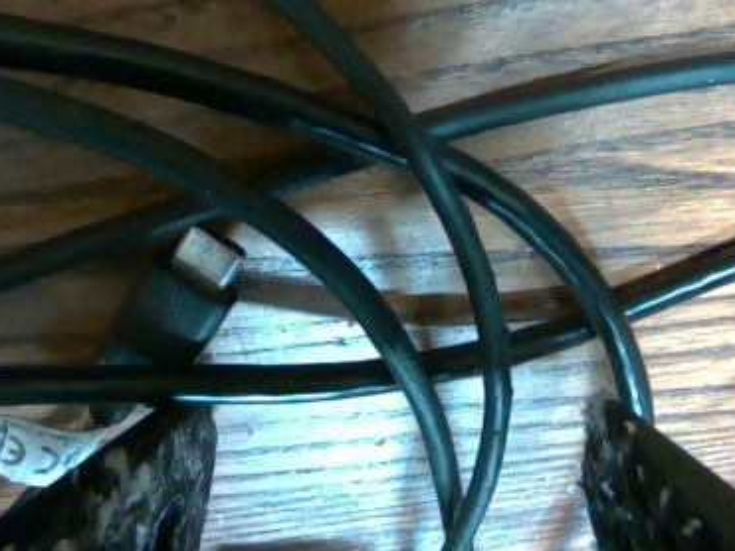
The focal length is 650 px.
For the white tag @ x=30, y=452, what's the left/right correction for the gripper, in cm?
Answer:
5.0 left
